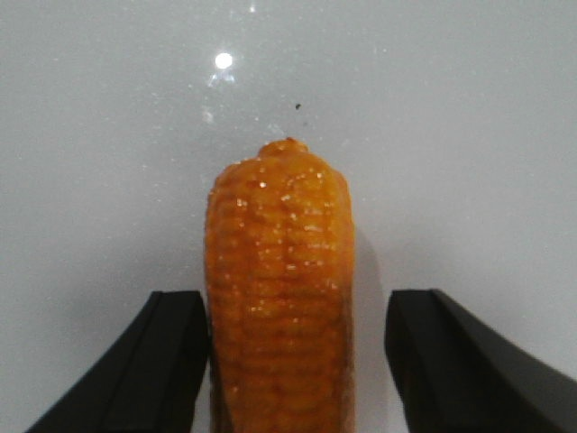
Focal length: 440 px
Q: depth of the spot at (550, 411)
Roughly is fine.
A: Approximately 7 centimetres
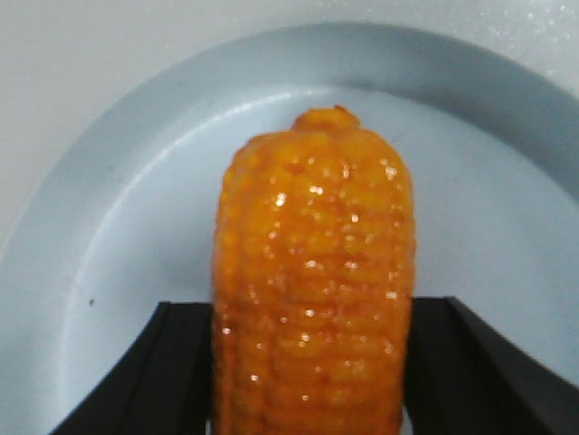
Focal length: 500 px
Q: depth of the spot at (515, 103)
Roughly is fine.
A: Approximately 13 centimetres
